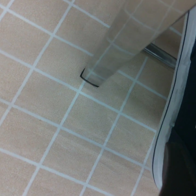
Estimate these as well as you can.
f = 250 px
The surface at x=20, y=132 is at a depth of 23.3 cm.
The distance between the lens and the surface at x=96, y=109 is 25.1 cm.
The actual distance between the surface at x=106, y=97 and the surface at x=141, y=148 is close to 6.6 cm.
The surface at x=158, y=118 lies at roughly 26.5 cm from the camera.
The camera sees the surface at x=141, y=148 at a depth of 25.7 cm.
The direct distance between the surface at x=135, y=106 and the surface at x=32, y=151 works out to 11.1 cm.
